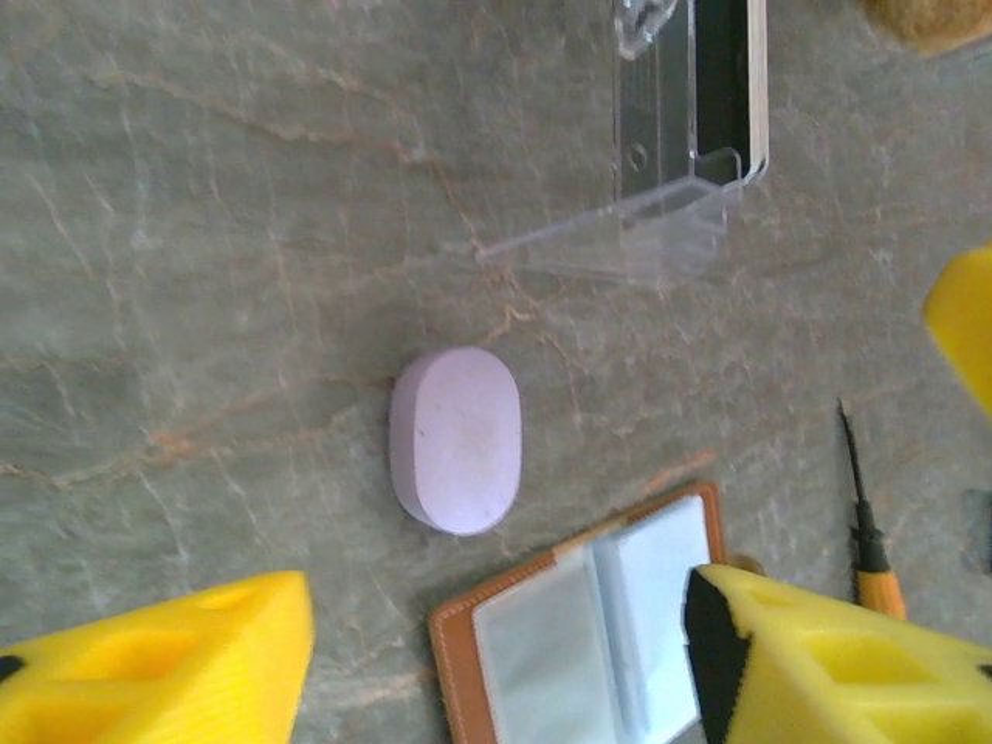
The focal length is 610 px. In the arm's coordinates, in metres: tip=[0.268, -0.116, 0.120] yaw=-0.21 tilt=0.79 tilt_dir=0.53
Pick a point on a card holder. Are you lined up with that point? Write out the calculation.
Card holder: at (555, 620)
Going straight down, the gripper lands at: (281, 505)
Offset right in the image: about 0.100 m
Offset up in the image: about -0.052 m
Image right, in the arm's axes = (cos(yaw), sin(yaw)) = (cos(-0.21), sin(-0.21)) = (0.978, -0.208)
Image up, in the arm's axes = (-sin(yaw), cos(yaw)) = (0.208, 0.978)
Move = offset right * image right + offset up * image up = 0.100 * (0.978, -0.208) + (-0.052) * (0.208, 0.978) = (0.087, -0.072) m
Goal = tip + move = (0.268, -0.116) + (0.087, -0.072) = (0.355, -0.188) m
Length of the move = sqrt(0.087^2 + (-0.072)^2) = 0.113 m
Lined up (within 0.02 m)? 0.113 >= 0.02, so no
